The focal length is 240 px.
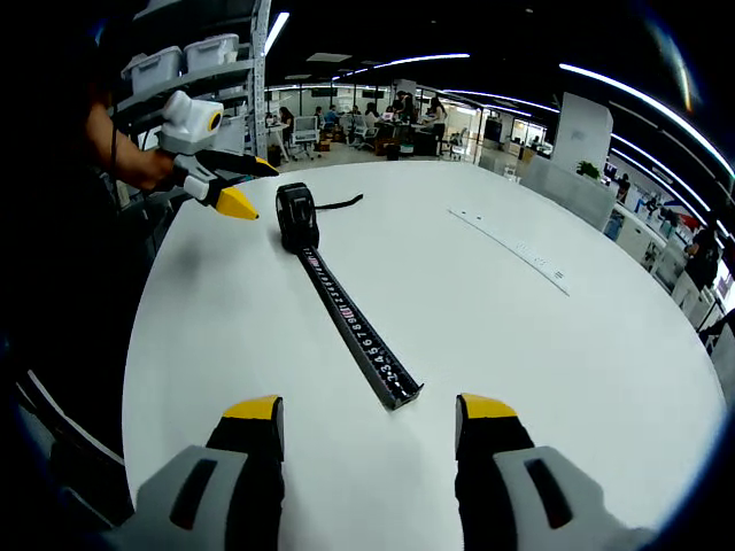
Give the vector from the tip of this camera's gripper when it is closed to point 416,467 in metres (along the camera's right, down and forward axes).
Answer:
(0.027, 0.067, 0.006)

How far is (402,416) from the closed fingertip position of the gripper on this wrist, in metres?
0.058

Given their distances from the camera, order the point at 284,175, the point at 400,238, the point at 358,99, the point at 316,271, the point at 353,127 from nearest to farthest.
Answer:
the point at 316,271 → the point at 400,238 → the point at 284,175 → the point at 353,127 → the point at 358,99

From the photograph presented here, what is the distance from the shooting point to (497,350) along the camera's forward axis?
212mm

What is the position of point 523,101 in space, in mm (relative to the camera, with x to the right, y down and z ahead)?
(3676, -4407, 3747)

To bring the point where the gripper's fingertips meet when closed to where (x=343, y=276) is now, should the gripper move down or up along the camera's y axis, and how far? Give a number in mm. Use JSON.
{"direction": "up", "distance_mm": 71}

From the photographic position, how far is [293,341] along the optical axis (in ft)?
0.695

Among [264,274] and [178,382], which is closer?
[178,382]

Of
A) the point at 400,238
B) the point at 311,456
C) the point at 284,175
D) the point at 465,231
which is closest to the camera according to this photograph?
the point at 311,456

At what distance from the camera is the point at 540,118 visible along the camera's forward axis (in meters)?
3.702

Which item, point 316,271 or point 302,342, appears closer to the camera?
point 302,342

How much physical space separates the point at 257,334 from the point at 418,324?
158 millimetres

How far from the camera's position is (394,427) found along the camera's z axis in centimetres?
15.7

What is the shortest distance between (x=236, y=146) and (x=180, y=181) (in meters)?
1.136

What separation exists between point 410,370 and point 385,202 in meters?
0.368

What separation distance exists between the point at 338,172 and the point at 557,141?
5161mm

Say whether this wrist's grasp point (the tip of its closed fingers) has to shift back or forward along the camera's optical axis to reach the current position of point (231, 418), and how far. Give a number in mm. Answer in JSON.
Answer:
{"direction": "back", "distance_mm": 51}

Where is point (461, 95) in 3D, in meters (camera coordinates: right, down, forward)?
(2.366, -4.941, 4.655)

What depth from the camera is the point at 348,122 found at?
4.685 meters

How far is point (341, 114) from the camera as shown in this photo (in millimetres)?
4941

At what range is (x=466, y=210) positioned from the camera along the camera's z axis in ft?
1.578

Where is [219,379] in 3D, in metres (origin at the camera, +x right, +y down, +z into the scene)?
(-0.132, 0.084, 0.171)

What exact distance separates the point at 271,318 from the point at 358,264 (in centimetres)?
12.9

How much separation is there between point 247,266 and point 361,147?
5.171m

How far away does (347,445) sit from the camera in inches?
5.66

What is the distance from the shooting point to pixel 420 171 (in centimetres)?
71.8

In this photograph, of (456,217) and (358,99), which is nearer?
(456,217)
